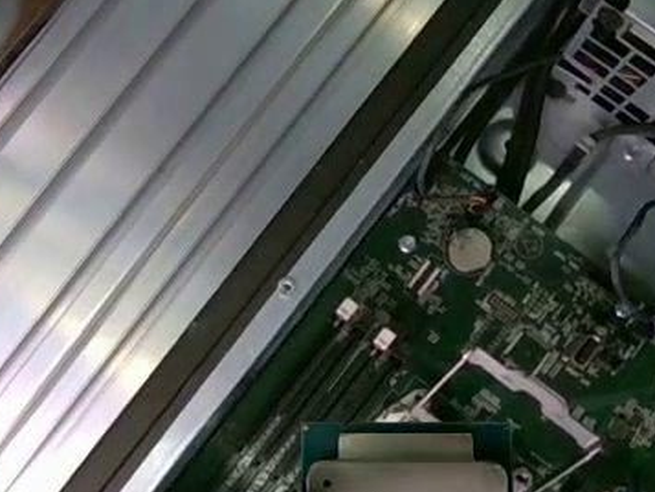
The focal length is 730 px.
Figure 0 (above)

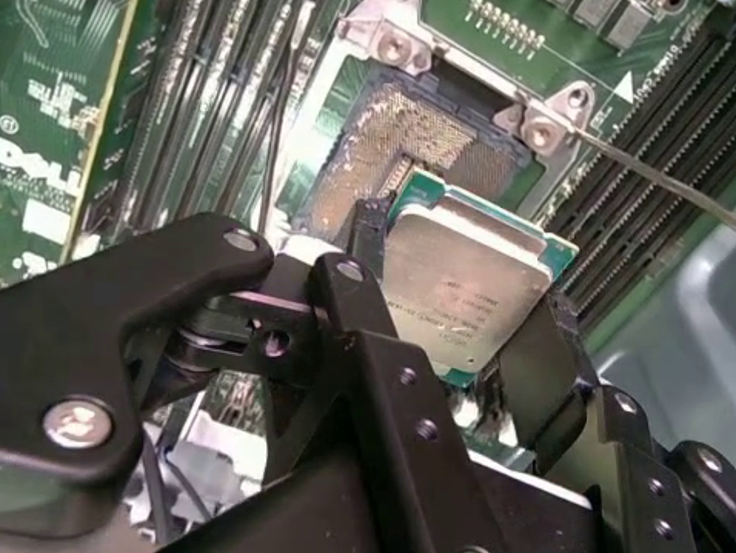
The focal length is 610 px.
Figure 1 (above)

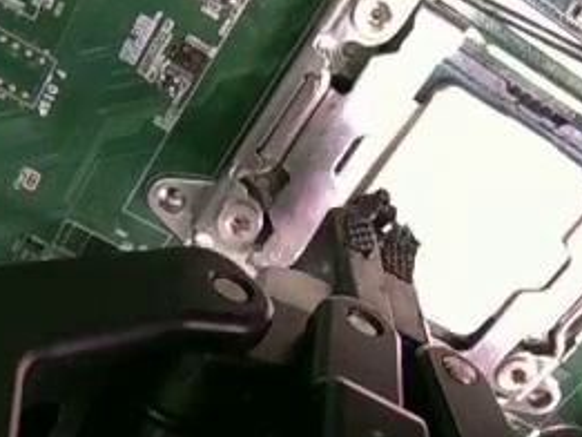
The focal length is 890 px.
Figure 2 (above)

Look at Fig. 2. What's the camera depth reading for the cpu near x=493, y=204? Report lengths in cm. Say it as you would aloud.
Seventeen centimetres
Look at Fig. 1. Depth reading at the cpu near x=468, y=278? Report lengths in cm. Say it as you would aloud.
Fifteen centimetres
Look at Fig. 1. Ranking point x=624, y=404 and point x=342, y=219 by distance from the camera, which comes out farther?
Point x=342, y=219
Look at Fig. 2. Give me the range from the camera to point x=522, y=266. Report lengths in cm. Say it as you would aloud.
Seventeen centimetres
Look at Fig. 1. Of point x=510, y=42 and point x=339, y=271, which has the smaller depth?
Point x=339, y=271
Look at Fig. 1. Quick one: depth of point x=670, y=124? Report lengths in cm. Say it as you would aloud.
Seventeen centimetres
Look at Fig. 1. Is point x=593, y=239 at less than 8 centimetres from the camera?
Nope
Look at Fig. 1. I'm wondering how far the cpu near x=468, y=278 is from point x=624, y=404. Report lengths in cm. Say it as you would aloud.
Five centimetres
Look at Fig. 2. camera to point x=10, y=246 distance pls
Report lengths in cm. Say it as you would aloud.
Eighteen centimetres
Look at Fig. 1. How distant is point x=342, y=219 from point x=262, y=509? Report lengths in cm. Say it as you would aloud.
Thirteen centimetres
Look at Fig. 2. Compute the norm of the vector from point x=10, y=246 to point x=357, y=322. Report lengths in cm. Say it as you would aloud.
Nine centimetres
